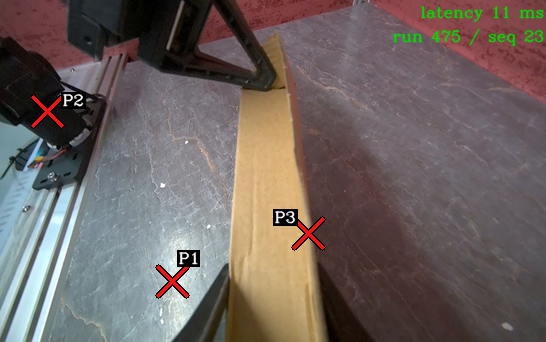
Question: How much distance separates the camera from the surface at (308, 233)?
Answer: 3.4 inches.

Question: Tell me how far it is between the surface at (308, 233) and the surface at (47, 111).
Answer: 16.7 inches.

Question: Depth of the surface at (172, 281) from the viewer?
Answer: 8.5 inches.

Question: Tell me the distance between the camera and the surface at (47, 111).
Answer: 11.5 inches.

